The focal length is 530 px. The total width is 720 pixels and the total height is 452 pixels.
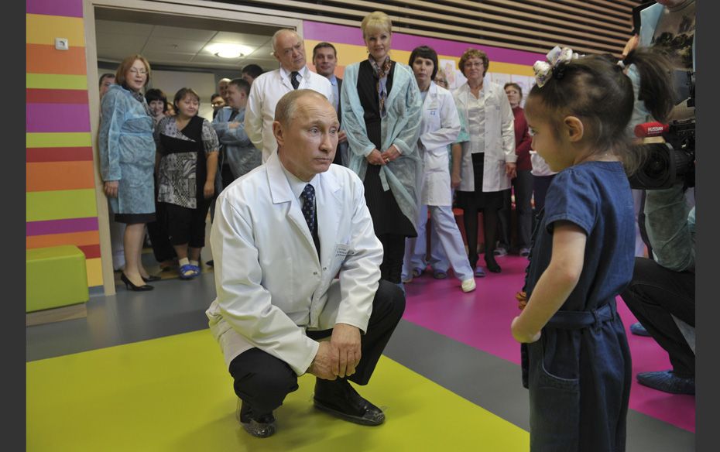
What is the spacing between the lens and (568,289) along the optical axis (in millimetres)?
1089

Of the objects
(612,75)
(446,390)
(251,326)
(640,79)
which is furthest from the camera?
(446,390)

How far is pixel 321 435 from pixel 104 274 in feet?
9.24

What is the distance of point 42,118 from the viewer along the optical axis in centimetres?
370

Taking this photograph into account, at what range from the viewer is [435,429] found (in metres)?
1.78

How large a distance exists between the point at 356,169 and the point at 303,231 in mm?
1659

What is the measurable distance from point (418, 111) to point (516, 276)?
61.8 inches

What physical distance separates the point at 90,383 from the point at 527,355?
6.13 feet

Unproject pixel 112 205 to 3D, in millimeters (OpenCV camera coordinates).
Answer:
(-1862, -154, 3959)

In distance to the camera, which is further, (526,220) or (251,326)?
(526,220)

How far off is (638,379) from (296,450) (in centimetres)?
143

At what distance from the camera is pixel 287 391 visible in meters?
1.61

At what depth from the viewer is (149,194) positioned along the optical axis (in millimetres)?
4059

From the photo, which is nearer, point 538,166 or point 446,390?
point 446,390

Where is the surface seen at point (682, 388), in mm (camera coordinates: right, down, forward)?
(1245, 626, 2031)

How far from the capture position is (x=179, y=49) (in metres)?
8.57

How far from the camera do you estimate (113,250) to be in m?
4.57

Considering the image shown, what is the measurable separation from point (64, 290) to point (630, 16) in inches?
331

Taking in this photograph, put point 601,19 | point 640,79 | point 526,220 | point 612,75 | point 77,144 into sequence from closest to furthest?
point 612,75 → point 640,79 → point 77,144 → point 526,220 → point 601,19

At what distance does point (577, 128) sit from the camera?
1140 millimetres

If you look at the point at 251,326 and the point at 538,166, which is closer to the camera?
the point at 251,326

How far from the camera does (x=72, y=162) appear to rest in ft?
12.5

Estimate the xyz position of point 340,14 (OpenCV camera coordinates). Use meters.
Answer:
(-0.20, -2.09, 5.20)
